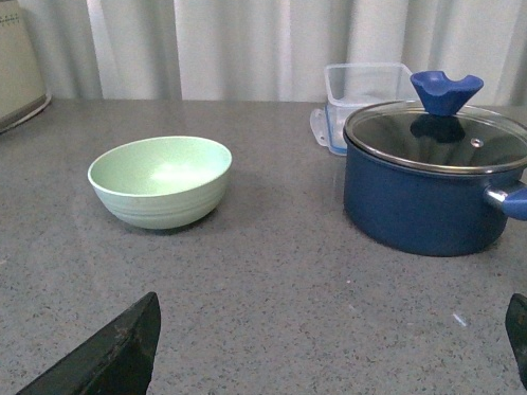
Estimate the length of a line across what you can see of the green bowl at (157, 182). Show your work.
Real size ≈ 12.2 cm
Edge pixels: (90, 182), (226, 182)
Size in pixels = 226 - 90 = 136 px
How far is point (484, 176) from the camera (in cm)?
31.8
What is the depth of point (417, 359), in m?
0.28
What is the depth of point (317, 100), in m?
0.76
